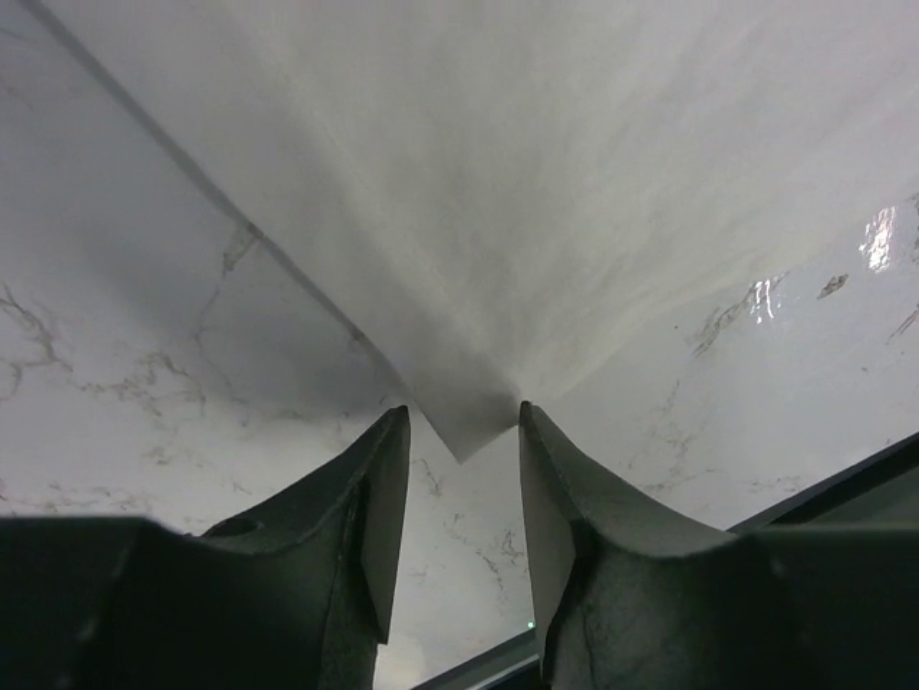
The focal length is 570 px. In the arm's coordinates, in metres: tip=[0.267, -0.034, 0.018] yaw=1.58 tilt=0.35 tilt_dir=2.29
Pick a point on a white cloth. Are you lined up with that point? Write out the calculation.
White cloth: pixel (506, 180)
Going straight down, the gripper lands at: (453, 396)
Offset right in the picture ≈ 0.015 m
Offset up in the picture ≈ 0.059 m
Picture right, in the arm's axes = (cos(yaw), sin(yaw)) = (cos(1.58), sin(1.58)) = (-0.009, 1.000)
Picture up, in the arm's axes = (-sin(yaw), cos(yaw)) = (-1.000, -0.009)
Move = offset right * picture right + offset up * picture up = 0.015 * (-0.009, 1.000) + 0.059 * (-1.000, -0.009) = (-0.059, 0.014) m
New position = tip + move = (0.267, -0.034) + (-0.059, 0.014) = (0.208, -0.020) m
Length of the move = sqrt((-0.059)^2 + 0.014^2) = 0.061 m
Lined up (within 0.02 m)? 0.061 >= 0.02, so no
